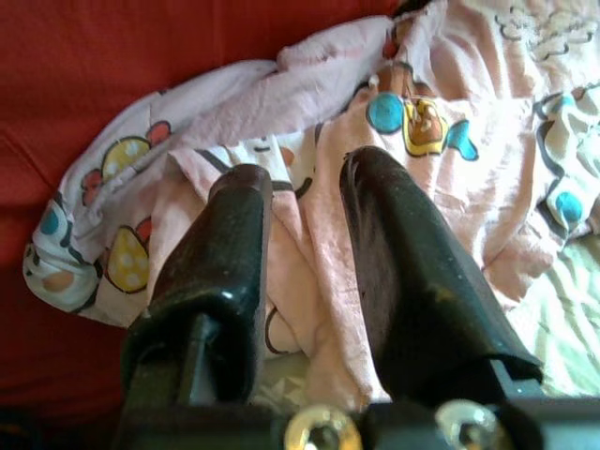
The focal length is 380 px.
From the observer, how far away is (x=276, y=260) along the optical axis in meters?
0.345

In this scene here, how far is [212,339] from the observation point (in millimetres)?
72

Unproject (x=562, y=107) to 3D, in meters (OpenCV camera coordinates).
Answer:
(0.281, -0.120, 0.390)

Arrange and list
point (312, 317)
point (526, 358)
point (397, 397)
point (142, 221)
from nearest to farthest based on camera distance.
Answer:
1. point (526, 358)
2. point (397, 397)
3. point (312, 317)
4. point (142, 221)

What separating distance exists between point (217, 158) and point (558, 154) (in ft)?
1.088

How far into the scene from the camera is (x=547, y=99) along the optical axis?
1.353ft

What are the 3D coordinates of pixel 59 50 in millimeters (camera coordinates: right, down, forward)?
(-200, -145, 317)

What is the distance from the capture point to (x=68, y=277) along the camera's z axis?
0.419 m

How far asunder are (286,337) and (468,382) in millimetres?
277

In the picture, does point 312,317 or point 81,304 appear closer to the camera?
point 312,317

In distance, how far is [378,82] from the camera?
502 mm

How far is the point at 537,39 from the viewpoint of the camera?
0.550 meters

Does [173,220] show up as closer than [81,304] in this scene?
Yes

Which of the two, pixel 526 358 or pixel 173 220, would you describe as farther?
pixel 173 220

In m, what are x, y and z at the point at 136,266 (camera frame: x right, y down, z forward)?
(-0.165, 0.047, 0.388)

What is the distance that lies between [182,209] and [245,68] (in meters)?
0.235

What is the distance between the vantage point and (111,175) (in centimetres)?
41.7

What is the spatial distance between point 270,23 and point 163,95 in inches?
6.36

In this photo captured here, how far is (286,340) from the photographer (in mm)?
335

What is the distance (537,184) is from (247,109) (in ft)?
1.005

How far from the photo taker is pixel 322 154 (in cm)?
37.1

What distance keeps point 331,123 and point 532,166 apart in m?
0.199

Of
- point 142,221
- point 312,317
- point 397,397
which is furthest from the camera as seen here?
point 142,221
